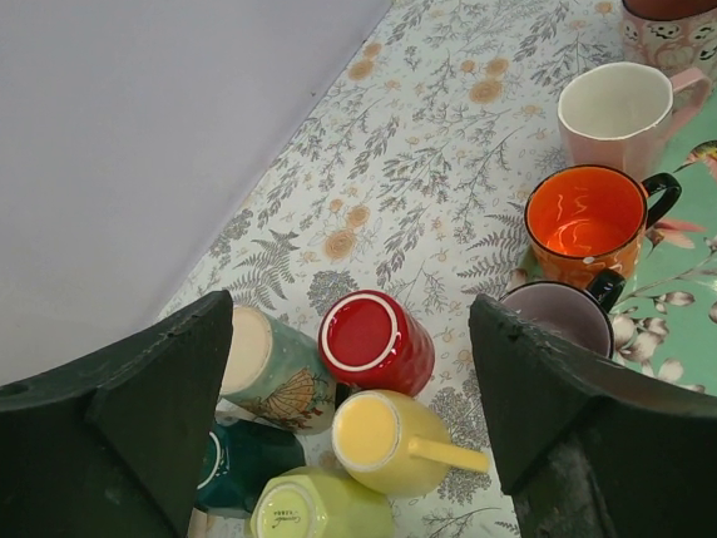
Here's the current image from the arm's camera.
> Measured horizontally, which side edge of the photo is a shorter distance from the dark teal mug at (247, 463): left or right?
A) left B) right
A
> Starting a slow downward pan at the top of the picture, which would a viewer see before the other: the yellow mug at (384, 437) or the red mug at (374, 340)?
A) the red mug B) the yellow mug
A
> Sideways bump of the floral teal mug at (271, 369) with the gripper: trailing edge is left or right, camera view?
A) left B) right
B
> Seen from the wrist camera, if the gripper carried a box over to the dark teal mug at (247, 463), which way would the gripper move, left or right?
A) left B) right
A
